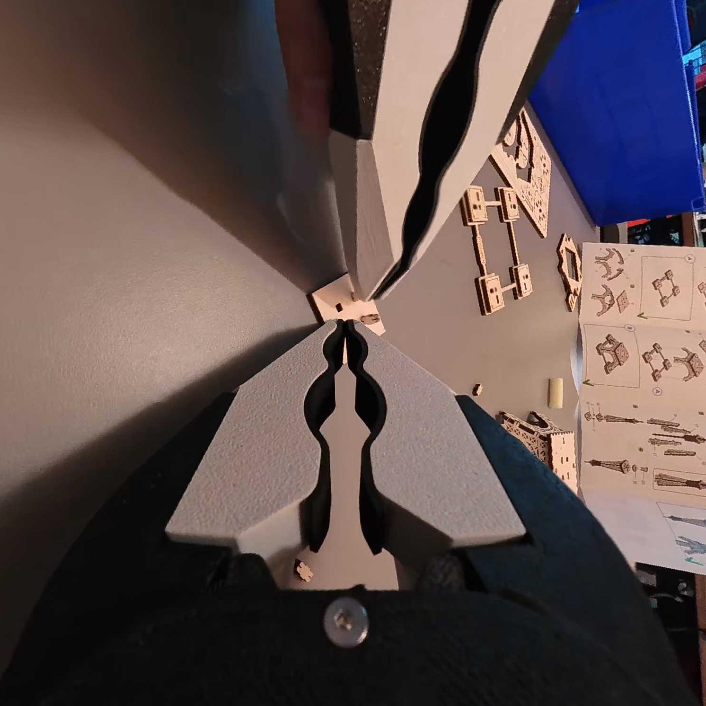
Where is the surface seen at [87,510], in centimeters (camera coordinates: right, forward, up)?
(-6.6, 9.3, -3.9)

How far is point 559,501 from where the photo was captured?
7.0 centimetres

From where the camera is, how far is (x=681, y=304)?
402 millimetres

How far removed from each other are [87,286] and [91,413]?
1.28 inches

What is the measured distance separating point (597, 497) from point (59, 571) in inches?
16.46

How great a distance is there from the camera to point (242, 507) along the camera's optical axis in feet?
0.22

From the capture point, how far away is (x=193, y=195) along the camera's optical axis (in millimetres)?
120

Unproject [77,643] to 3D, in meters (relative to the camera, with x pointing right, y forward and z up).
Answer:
(-0.037, 0.050, -0.039)

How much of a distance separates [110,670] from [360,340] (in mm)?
90

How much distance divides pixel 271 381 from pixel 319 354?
17mm

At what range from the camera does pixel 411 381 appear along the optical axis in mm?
100

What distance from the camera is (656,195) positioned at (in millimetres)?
421

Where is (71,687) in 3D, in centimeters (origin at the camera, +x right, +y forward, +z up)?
(-3.2, 4.3, -3.9)

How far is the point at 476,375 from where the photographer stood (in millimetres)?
242

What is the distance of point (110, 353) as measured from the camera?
0.10m

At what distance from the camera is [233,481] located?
7.2cm

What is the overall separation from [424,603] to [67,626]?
49 millimetres
